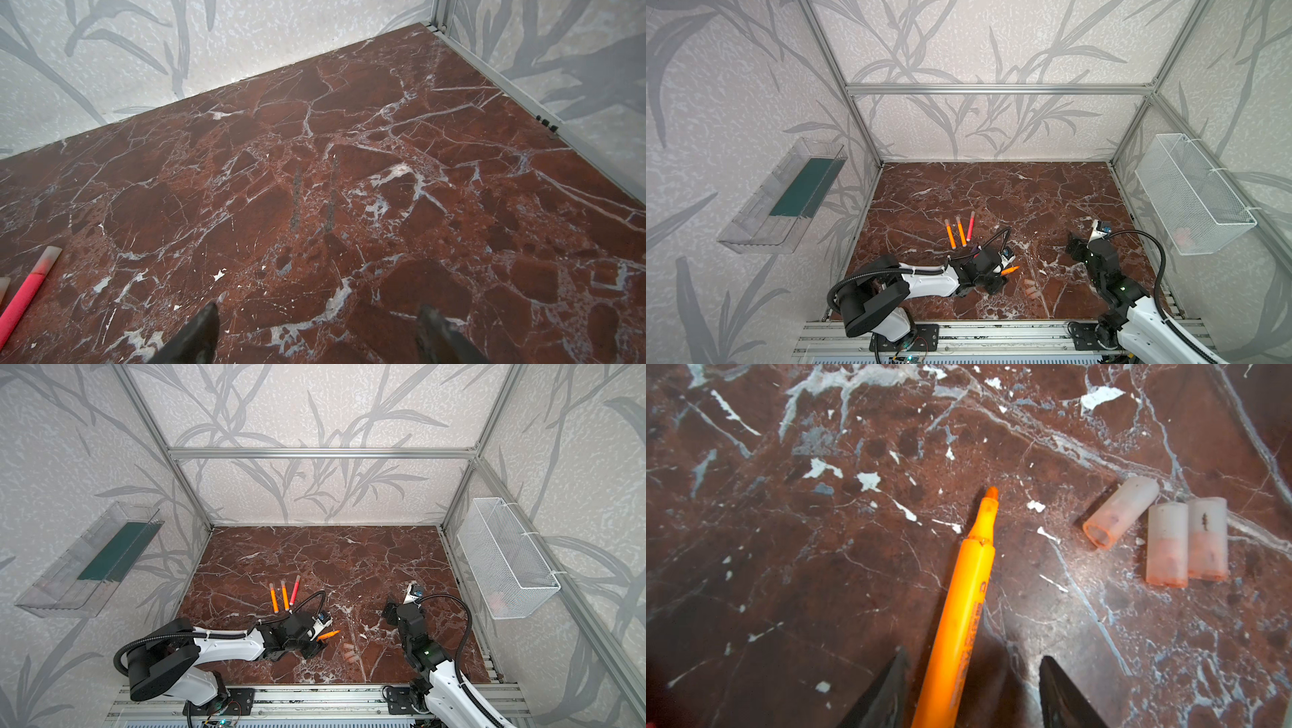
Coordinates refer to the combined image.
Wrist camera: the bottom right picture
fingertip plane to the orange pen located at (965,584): 1.9 centimeters.
